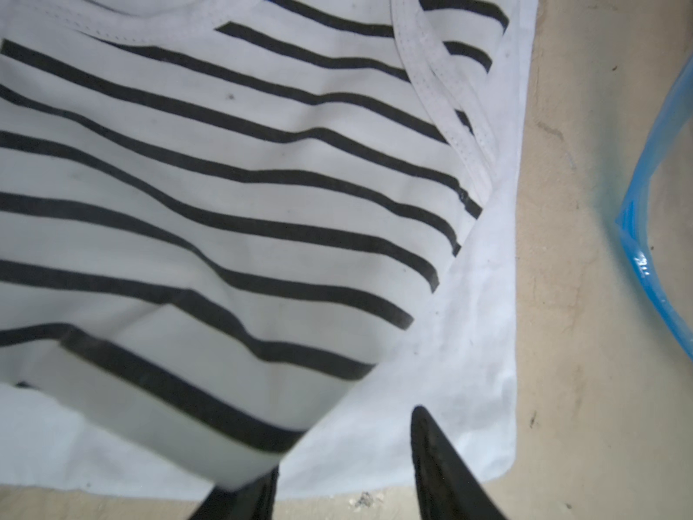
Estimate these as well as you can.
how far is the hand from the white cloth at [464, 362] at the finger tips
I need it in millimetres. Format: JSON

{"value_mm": 69}

